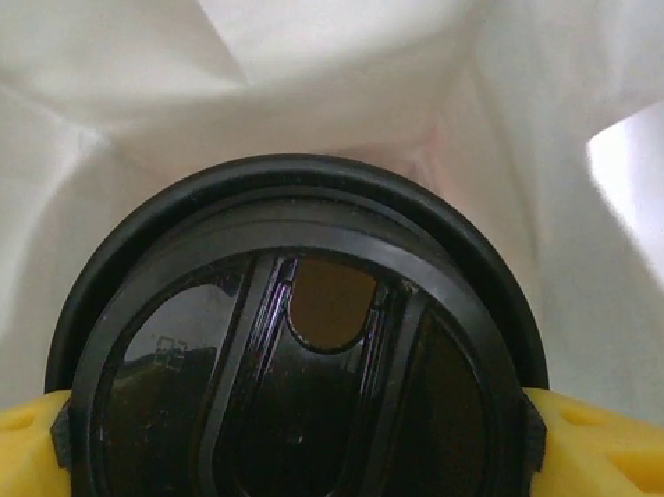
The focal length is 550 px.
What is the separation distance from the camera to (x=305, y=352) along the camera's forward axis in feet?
0.287

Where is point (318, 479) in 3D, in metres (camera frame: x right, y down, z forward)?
(-0.002, 0.037, 0.089)

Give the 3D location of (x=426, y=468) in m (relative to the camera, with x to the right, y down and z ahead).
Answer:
(0.015, 0.034, 0.089)

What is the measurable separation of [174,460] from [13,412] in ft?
0.084

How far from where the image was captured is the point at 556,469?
78mm

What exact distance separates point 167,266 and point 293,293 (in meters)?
0.020

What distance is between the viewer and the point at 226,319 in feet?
0.277

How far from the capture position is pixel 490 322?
86mm

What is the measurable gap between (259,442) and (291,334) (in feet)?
0.059

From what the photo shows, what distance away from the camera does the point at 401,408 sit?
88 millimetres

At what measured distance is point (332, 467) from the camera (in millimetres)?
89

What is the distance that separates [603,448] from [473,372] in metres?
0.020

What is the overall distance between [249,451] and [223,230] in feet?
0.118

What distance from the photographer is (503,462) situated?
0.088m

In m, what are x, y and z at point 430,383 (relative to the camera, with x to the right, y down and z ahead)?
(0.015, 0.021, 0.088)

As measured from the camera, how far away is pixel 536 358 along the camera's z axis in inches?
3.94

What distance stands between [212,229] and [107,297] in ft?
0.091

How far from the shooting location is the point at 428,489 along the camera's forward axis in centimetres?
8.9
